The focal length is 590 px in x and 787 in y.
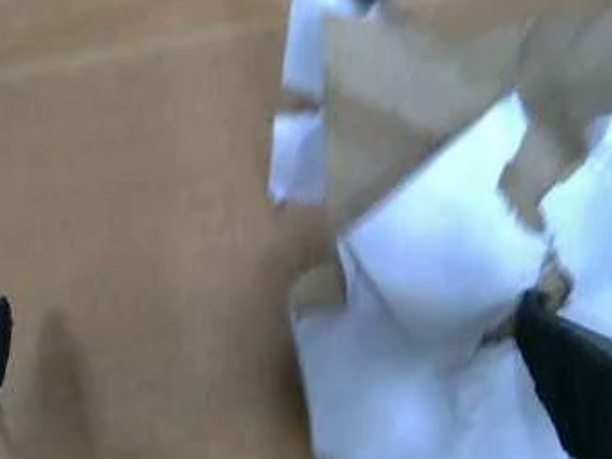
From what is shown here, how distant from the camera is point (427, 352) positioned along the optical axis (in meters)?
0.13

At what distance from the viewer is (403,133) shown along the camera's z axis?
0.13 metres

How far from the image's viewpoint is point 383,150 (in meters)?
0.13

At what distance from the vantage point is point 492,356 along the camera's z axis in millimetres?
126

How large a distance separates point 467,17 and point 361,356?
0.09m

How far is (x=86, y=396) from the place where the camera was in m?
0.13

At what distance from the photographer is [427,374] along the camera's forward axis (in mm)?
126

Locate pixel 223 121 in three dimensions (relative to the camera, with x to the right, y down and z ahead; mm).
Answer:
(-22, -21, 155)

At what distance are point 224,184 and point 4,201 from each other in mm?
56

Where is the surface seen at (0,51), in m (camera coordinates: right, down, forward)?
(-0.084, -0.037, 0.156)

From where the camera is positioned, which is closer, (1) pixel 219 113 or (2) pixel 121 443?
(2) pixel 121 443

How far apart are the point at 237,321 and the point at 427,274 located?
0.139ft

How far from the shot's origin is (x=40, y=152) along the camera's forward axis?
0.15 m

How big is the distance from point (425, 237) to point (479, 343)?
0.78 inches

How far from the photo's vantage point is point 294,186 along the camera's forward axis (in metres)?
0.15

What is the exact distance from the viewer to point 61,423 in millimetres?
123

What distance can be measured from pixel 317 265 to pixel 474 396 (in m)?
0.04

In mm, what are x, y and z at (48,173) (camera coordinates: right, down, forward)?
(-65, -11, 144)
